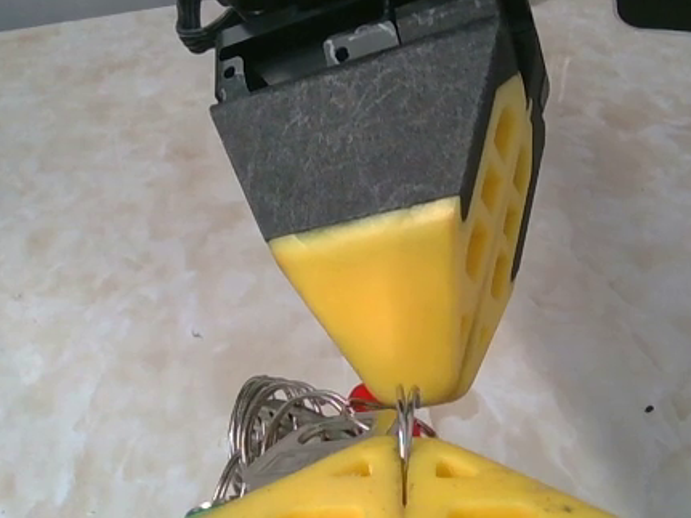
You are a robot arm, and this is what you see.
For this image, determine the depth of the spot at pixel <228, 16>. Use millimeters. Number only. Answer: 143
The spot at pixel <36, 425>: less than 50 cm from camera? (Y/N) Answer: Y.
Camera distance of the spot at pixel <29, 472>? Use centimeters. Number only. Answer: 28.2
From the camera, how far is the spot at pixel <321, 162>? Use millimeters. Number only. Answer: 111
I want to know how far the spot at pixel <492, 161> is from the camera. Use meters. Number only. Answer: 0.112
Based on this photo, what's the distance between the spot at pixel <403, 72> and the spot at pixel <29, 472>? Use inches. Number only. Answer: 10.1
